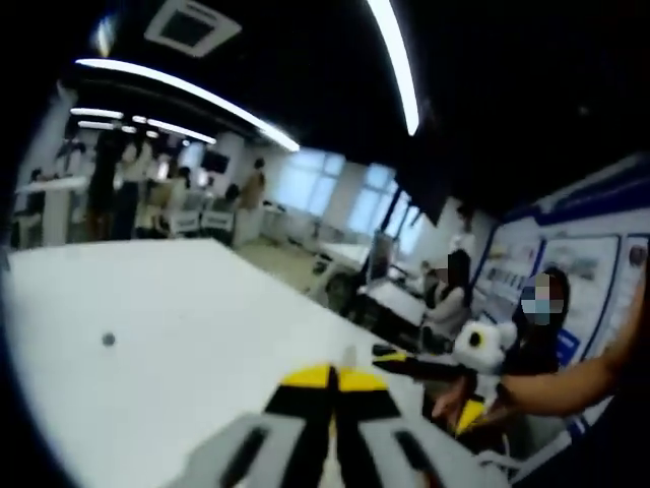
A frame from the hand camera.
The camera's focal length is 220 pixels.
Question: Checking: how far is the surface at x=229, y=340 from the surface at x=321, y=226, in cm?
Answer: Best guess: 404.8 centimeters.

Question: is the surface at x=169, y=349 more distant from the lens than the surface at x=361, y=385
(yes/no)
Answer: yes

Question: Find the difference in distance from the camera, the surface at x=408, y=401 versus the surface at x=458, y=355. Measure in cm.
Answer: The surface at x=408, y=401 is 18.5 centimeters farther back.

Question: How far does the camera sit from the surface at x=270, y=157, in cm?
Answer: I'd say 483.2 centimeters.

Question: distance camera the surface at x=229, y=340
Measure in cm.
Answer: It's 43.4 centimeters away.

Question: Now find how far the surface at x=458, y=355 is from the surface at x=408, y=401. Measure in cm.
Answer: roughly 28.3 centimeters

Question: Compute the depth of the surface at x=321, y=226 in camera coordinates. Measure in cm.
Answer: It's roughly 436.7 centimeters from the lens.

